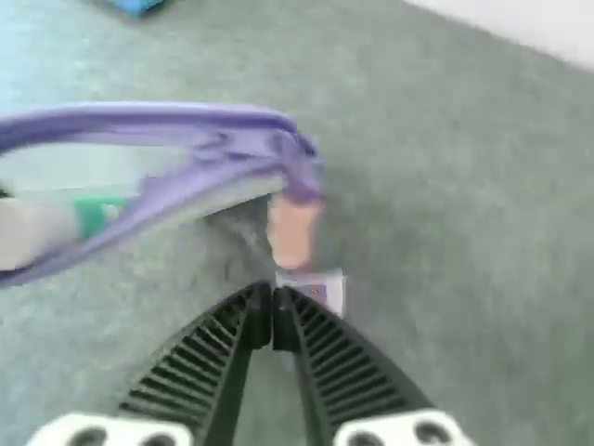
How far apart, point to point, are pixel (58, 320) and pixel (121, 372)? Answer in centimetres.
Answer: 6.1 centimetres
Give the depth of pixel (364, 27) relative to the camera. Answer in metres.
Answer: 0.390 metres
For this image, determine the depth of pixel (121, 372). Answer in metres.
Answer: 0.270 metres
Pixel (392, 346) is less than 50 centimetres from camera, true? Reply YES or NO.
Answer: YES
